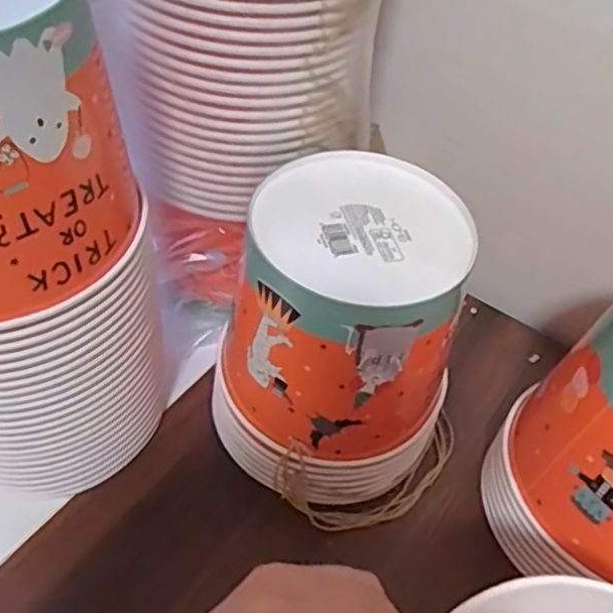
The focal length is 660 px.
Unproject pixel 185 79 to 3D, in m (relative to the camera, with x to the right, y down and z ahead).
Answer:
(-0.071, -0.133, 0.378)

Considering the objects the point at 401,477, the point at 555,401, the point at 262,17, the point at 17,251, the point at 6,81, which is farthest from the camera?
the point at 401,477

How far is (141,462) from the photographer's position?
467 millimetres

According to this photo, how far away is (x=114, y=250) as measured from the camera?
33.9cm

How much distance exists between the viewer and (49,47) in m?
0.254

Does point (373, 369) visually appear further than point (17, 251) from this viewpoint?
Yes

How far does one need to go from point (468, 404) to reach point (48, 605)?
33.4 centimetres

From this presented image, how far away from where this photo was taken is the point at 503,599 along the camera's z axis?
0.298m

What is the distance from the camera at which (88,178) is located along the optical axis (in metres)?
0.299

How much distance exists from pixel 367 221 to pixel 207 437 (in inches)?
8.01

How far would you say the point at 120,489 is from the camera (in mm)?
453

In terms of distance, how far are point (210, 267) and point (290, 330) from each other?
0.151 m

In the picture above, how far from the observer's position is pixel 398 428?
418mm

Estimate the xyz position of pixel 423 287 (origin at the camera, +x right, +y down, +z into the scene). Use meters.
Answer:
(0.062, -0.010, 0.347)

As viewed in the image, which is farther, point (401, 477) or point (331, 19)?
point (401, 477)

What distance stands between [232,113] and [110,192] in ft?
0.361

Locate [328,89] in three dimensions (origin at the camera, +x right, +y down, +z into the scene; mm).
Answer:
(14, -136, 408)

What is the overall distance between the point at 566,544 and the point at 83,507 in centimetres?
30.7

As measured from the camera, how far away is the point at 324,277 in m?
0.348

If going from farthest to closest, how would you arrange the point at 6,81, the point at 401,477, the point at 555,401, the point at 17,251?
the point at 401,477 > the point at 555,401 > the point at 17,251 > the point at 6,81

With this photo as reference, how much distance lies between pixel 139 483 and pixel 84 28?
1.002 feet

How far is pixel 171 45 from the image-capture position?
1.204 ft

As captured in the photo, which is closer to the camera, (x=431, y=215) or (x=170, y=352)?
(x=431, y=215)
